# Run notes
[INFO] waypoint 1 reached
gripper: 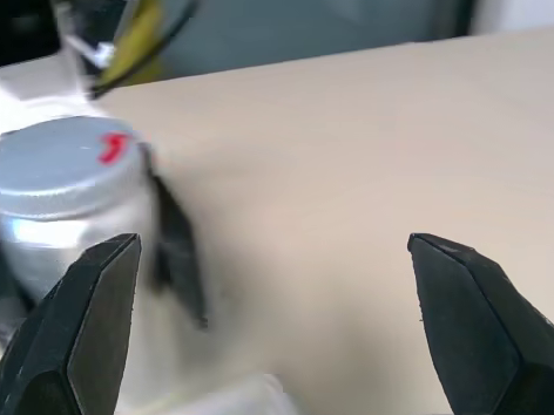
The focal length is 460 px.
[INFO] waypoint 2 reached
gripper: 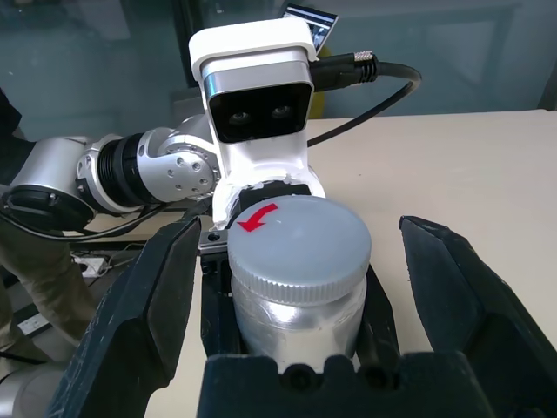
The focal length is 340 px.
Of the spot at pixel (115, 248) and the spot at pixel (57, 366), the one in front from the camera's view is the spot at pixel (57, 366).
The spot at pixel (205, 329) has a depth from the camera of 12.1 centimetres.
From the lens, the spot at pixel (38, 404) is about 35.8 centimetres away.
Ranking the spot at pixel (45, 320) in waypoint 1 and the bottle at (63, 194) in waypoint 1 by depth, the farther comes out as the bottle at (63, 194) in waypoint 1.
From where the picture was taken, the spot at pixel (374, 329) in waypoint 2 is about 11.8 centimetres away.
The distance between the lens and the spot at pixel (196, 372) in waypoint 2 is 23.8 centimetres.
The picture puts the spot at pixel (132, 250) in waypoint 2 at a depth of 95.7 centimetres.
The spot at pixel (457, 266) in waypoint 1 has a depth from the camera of 10.3 centimetres.
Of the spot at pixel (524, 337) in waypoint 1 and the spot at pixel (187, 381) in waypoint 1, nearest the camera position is the spot at pixel (524, 337) in waypoint 1.
